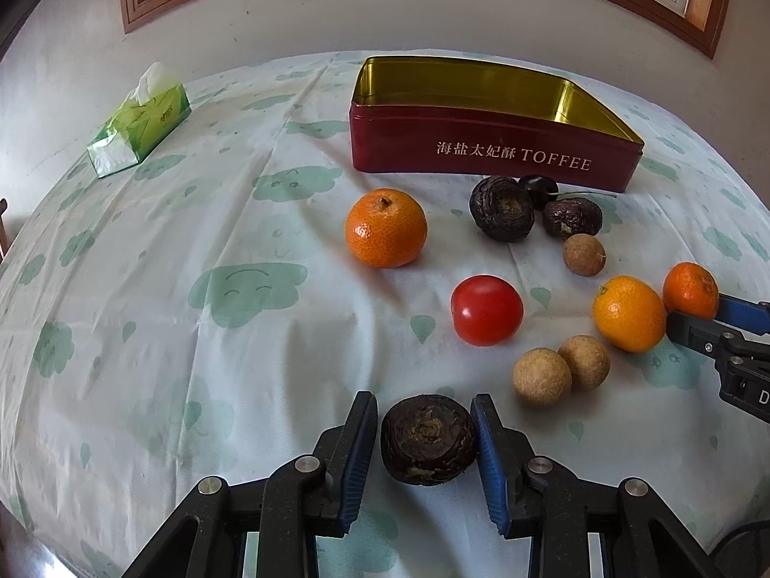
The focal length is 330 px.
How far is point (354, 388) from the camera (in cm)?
13.1
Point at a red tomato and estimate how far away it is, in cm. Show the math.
Position in the image: (486, 310)
Edges: (451, 310), (523, 310)
Apparent span = 523 − 451 = 72 px
Physical span ≈ 3.1 cm
Depth = focal length × physical span / apparent span = 330 × 3.1 / 72 = 14.2 cm
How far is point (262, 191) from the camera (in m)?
0.201
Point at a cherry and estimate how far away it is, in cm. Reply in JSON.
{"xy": [539, 189], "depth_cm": 19.0}
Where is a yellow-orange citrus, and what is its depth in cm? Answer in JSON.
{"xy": [628, 314], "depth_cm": 13.1}
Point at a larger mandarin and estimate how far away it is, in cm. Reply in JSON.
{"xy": [386, 228], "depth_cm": 14.6}
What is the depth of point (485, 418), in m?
0.102
